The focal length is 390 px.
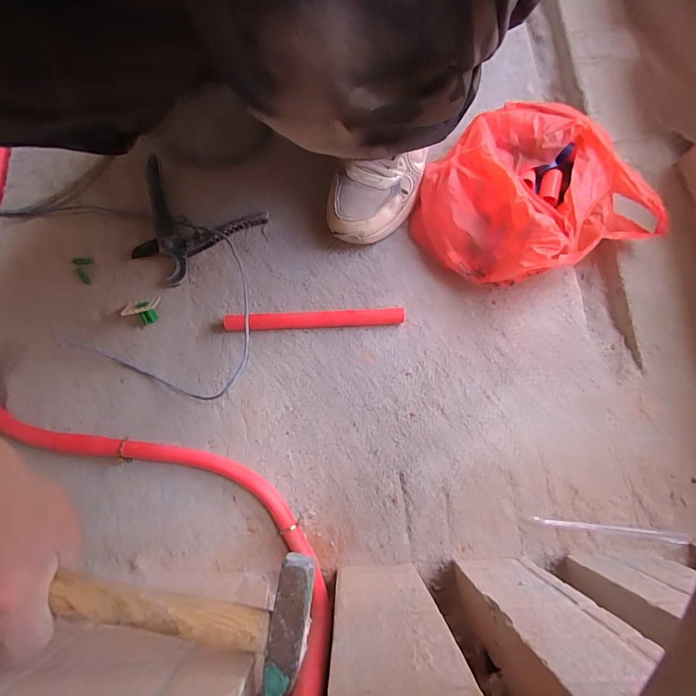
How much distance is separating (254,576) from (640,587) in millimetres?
388

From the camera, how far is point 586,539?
0.459 meters

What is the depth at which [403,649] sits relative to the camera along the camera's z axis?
269mm

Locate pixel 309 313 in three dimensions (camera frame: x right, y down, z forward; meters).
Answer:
(-0.052, -0.047, 0.524)

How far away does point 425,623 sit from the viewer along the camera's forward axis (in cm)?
30.3

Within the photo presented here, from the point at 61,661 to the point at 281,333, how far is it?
361mm

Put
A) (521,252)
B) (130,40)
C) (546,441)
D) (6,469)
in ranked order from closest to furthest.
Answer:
(6,469) → (130,40) → (521,252) → (546,441)

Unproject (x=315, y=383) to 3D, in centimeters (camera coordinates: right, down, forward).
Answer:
(-4.2, 4.7, 50.4)

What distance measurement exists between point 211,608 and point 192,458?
253mm

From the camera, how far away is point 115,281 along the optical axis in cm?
53.1

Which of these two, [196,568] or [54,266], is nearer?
[196,568]

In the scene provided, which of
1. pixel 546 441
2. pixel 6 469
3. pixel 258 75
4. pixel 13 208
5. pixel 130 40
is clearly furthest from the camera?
pixel 13 208

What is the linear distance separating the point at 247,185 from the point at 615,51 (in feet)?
1.919

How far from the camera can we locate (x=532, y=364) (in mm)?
512

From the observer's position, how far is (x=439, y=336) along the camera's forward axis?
1.699 ft

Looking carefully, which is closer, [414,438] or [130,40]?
[130,40]

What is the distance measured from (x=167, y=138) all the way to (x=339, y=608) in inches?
24.70

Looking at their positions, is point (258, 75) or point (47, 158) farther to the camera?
point (47, 158)

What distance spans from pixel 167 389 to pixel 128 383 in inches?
2.08

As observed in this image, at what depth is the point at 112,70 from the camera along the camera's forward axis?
311mm

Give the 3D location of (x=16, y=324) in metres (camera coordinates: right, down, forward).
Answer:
(-0.450, -0.032, 0.526)

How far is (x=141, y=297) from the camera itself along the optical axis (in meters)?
0.522

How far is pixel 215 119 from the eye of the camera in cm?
58.9
